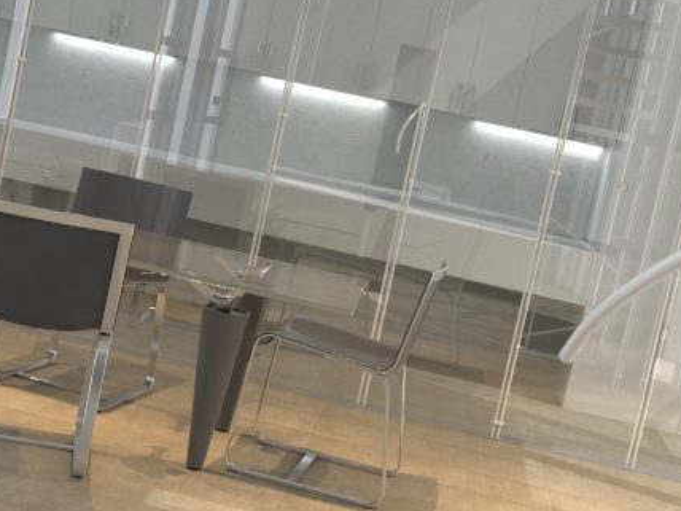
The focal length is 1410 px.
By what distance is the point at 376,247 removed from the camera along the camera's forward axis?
688cm

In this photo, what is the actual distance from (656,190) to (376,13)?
1.57 metres

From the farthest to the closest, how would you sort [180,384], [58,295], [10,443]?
[180,384], [10,443], [58,295]

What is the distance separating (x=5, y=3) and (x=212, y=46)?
105 centimetres

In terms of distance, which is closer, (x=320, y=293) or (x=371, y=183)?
(x=320, y=293)

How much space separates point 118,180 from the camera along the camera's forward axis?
6.37m

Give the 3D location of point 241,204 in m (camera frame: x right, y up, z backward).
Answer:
(-0.49, 0.25, -6.88)

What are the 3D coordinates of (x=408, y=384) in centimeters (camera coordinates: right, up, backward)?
(33, -63, -693)

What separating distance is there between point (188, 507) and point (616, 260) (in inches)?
109

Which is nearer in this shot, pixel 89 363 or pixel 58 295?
pixel 58 295

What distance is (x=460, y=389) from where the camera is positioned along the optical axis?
689cm

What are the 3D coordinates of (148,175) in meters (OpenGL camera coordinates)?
(-0.95, 0.39, -6.94)

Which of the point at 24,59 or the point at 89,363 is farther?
the point at 24,59

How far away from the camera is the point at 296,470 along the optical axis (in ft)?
18.3

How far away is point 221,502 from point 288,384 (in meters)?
1.98

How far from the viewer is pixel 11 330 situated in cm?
699

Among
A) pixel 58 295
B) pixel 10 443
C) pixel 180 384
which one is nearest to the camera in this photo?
pixel 58 295

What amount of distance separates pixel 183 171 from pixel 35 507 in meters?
2.67

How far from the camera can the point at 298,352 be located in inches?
274

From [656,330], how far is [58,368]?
2.83 metres

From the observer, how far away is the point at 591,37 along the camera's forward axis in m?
6.65

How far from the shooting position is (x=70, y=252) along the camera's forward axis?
4757 mm

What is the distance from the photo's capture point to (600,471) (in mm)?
6705
